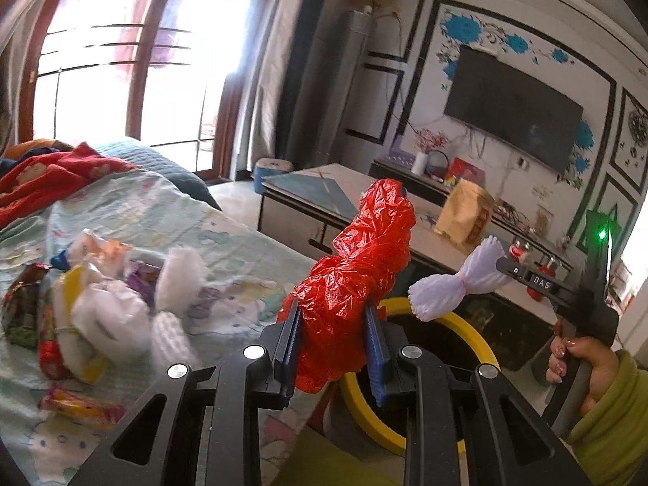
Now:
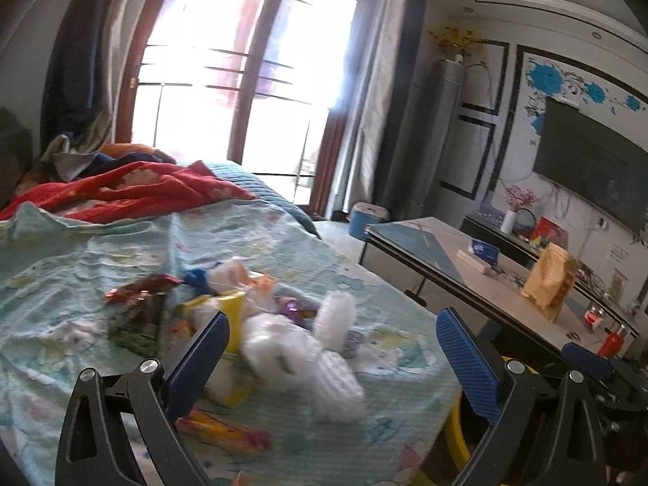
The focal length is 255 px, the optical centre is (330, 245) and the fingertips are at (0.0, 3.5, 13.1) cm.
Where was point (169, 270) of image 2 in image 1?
[45, 258]
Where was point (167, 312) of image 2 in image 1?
[42, 300]
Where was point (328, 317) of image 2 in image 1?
[166, 275]
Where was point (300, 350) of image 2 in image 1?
[113, 312]
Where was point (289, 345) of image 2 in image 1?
[99, 308]
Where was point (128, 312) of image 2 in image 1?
[10, 307]
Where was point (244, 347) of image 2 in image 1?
[72, 317]
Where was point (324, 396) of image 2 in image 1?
[157, 362]
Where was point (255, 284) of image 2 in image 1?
[105, 254]
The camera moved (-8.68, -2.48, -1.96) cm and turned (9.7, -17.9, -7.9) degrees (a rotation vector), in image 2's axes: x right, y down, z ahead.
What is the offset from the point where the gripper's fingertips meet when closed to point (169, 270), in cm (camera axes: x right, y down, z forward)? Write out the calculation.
In image 1: (45, 258)
Lens distortion: too large to triangulate
Depth by eye ≈ 28.1 cm
Right of the camera ≈ -20.8 cm
Down from the camera ≈ 3.2 cm
From the fingertips = (right, down, depth) − fingertips = (-20.8, 3.2, 28.1) − (0.0, 3.5, 13.1) = (-20.8, -0.3, 15.0) cm
If I closed now, would that point be between the fingertips? no
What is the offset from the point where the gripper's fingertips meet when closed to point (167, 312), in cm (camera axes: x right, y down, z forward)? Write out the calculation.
In image 1: (42, 300)
Lens distortion: too large to triangulate
Depth by eye ≈ 21.7 cm
Right of the camera ≈ -16.8 cm
Down from the camera ≈ 6.9 cm
From the fingertips = (right, down, depth) − fingertips = (-16.8, 6.9, 21.7) − (0.0, 3.5, 13.1) = (-16.8, 3.4, 8.6) cm
If I closed now, would that point be between the fingertips? no
